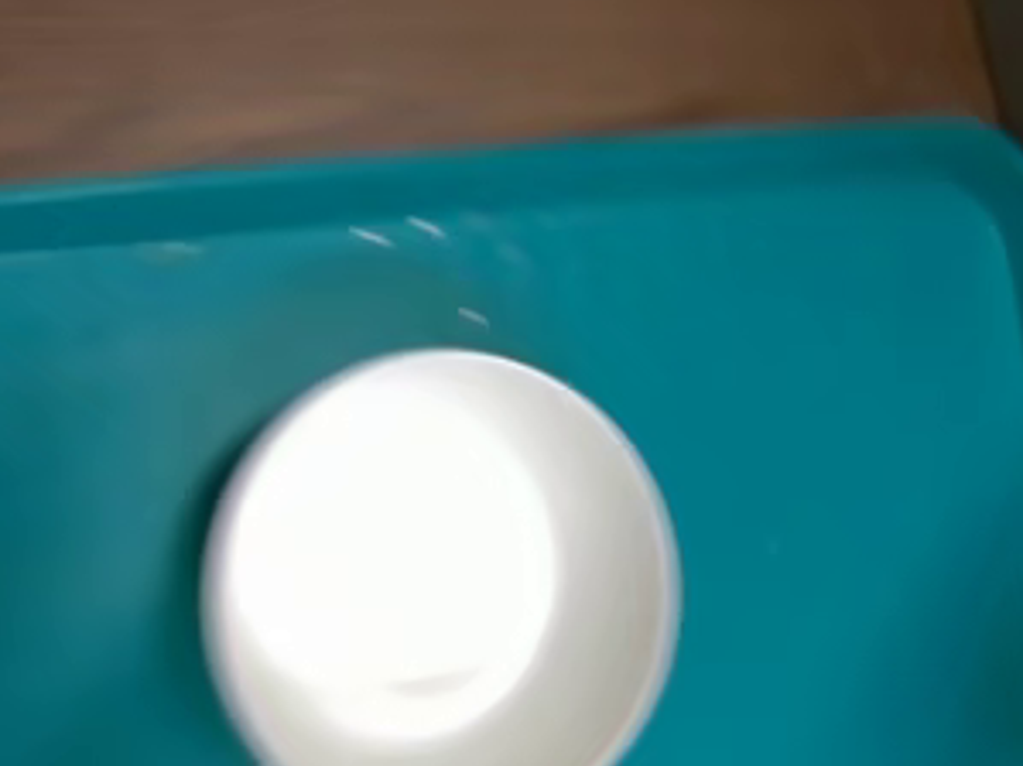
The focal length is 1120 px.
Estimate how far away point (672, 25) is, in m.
0.356
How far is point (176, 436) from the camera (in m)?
0.306
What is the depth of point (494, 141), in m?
0.338
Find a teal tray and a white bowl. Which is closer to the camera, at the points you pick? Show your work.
Teal tray: pixel (802, 292), depth ≈ 36.0 cm
White bowl: pixel (443, 589), depth ≈ 31.6 cm
Compare the depths: 31.6 < 36.0
Closer: white bowl
